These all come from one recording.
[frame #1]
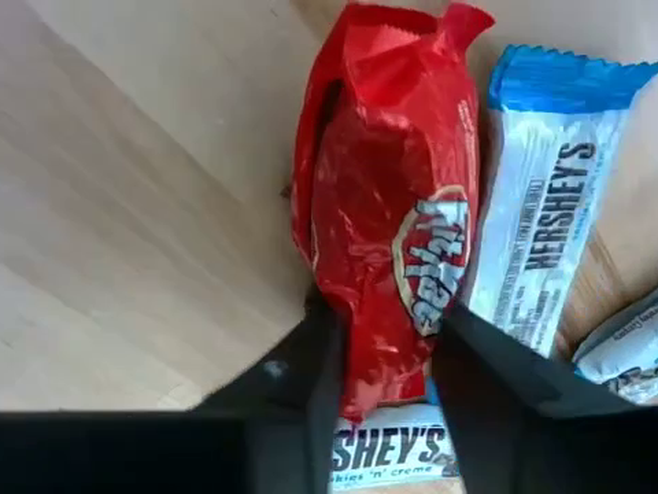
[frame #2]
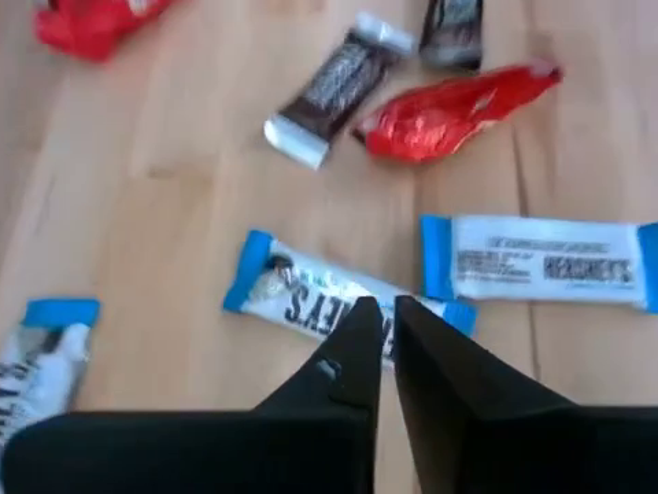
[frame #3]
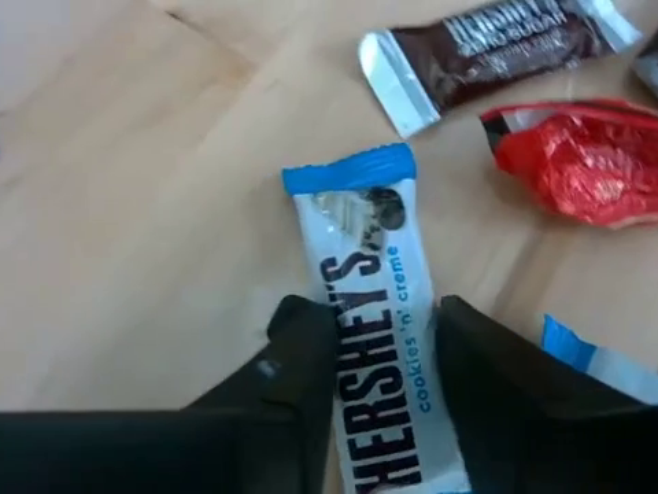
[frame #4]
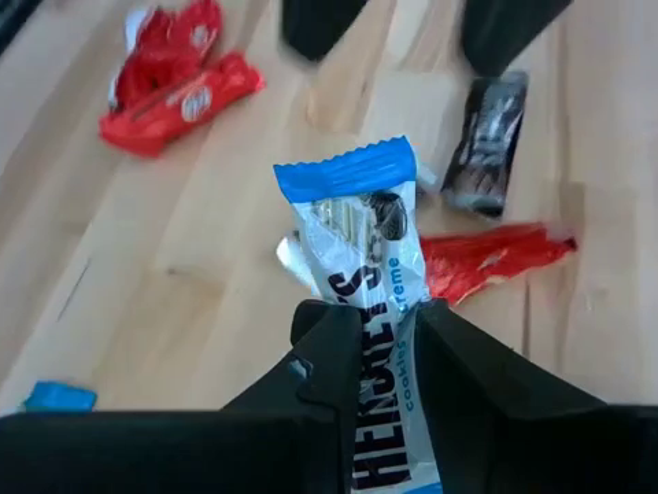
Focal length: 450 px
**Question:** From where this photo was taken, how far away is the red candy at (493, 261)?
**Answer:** 17.3 cm

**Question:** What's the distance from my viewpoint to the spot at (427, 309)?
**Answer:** 9.6 cm

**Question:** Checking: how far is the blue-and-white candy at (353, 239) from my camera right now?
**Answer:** 9.9 cm

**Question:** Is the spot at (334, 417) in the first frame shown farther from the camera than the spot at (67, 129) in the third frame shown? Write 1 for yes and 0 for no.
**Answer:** 0

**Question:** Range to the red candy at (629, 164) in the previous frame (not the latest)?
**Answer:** 8.8 cm

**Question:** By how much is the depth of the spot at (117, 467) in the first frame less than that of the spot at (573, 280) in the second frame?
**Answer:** 12.0 cm

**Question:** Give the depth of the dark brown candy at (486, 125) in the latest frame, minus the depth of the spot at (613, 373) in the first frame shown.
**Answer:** 8.6 cm

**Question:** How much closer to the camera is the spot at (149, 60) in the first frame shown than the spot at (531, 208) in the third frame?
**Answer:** 2.5 cm

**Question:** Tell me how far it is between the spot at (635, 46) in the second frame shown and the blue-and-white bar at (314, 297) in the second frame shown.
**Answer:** 18.6 cm

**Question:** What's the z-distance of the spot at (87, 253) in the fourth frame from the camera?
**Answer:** 23.3 cm

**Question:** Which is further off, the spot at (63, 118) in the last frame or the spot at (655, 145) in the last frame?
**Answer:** The spot at (63, 118) in the last frame

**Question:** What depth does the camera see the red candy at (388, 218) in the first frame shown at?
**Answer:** 8.1 cm

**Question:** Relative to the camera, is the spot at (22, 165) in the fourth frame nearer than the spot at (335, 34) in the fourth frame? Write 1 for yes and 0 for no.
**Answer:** 0

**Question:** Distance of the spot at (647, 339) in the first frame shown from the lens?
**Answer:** 11.9 cm

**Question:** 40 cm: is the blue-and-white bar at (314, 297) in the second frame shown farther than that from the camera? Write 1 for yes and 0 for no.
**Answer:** 0

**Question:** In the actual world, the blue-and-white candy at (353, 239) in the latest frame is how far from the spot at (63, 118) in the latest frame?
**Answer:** 26.3 cm

